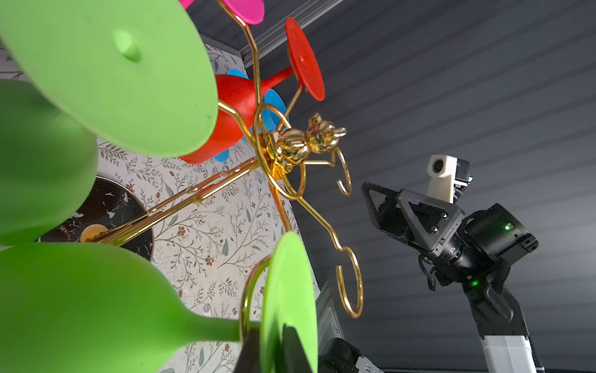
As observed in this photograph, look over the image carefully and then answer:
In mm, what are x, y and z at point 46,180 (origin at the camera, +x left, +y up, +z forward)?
(121, 3, 116)

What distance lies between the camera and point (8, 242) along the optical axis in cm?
12.5

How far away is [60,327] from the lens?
9.6 centimetres

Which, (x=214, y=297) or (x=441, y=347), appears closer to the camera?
(x=214, y=297)

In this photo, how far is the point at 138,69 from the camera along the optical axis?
0.085 meters

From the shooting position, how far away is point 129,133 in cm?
7.4

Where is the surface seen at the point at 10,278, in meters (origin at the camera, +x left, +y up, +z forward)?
(0.125, -0.037, 0.103)

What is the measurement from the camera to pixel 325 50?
2.543 ft

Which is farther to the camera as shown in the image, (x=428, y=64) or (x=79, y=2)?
(x=428, y=64)

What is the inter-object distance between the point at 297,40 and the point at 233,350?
0.470 m

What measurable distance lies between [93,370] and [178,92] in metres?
0.106

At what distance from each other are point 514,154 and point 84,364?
0.802 m

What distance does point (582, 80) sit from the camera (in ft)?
1.957

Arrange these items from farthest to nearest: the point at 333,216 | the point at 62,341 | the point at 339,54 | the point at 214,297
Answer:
1. the point at 333,216
2. the point at 339,54
3. the point at 214,297
4. the point at 62,341

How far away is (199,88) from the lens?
4.27 inches

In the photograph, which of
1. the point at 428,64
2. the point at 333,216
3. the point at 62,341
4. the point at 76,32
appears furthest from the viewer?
the point at 333,216

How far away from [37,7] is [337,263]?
857 mm

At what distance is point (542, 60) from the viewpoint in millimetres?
614

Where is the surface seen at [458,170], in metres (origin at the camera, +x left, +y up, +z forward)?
(-0.236, 0.022, 0.428)

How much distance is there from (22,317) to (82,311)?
0.073 feet

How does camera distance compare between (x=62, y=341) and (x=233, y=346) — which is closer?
(x=62, y=341)

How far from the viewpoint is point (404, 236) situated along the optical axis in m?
0.428
